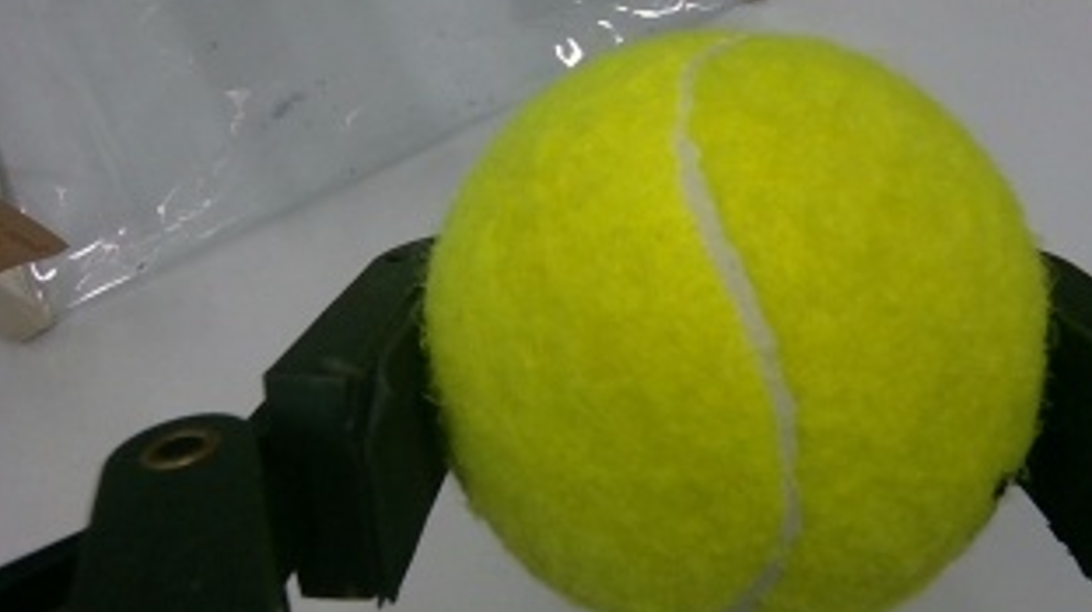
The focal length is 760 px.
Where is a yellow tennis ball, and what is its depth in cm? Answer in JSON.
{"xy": [736, 299], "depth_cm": 6.3}
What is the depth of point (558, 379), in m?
0.07
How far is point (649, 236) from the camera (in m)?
0.06
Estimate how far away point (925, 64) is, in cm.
25.4
